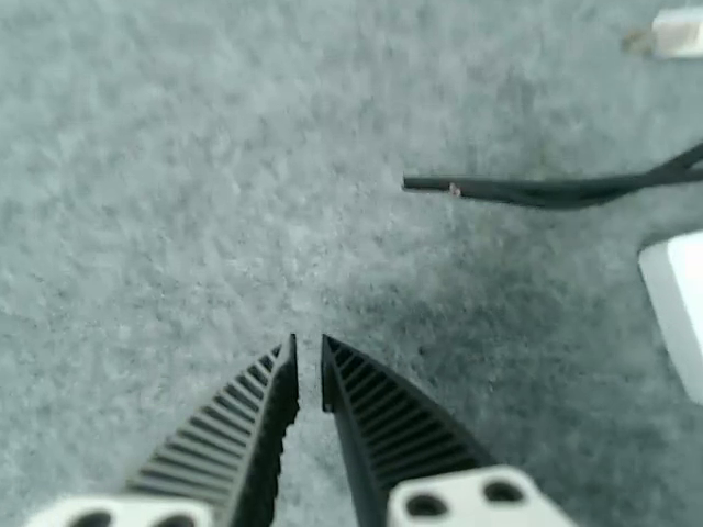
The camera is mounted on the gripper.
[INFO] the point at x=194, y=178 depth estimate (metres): 0.16
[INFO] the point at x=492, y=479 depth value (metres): 0.07
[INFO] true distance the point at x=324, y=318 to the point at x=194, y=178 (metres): 0.06
